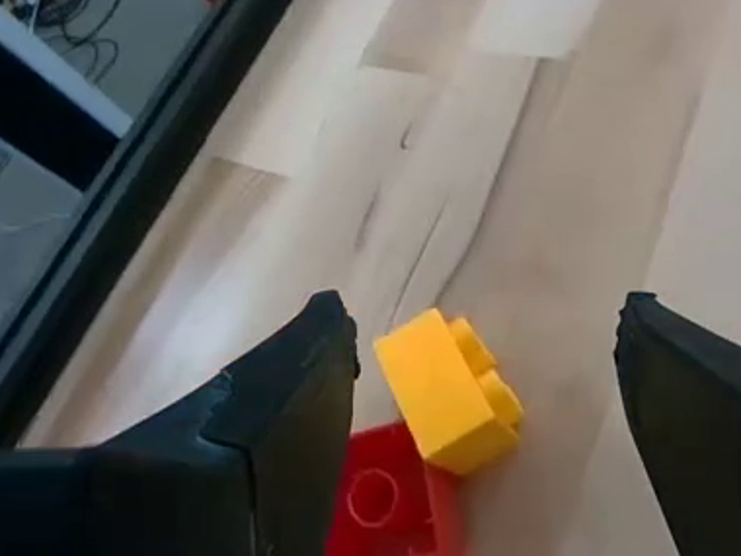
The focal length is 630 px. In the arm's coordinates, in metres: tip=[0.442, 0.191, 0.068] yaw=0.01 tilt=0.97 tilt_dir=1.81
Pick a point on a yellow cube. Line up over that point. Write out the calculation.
Yellow cube: at (449, 391)
Where the gripper would land: (557, 426)
Error right in the picture: about -0.020 m
Error up in the picture: about 0.002 m
Picture right, in the arm's axes = (cos(yaw), sin(yaw)) = (cos(0.01), sin(0.01)) = (1.000, 0.010)
Picture up, in the arm's axes = (-sin(yaw), cos(yaw)) = (-0.010, 1.000)
Move = error right * picture right + error up * picture up = -0.020 * (1.000, 0.010) + 0.002 * (-0.010, 1.000) = (-0.020, 0.002) m
Goal = tip + move = (0.442, 0.191) + (-0.020, 0.002) = (0.422, 0.193) m
Length of the move = sqrt((-0.020)^2 + 0.002^2) = 0.02010 m
Already lined up (within 0.02 m)? 0.02010 >= 0.02, so no
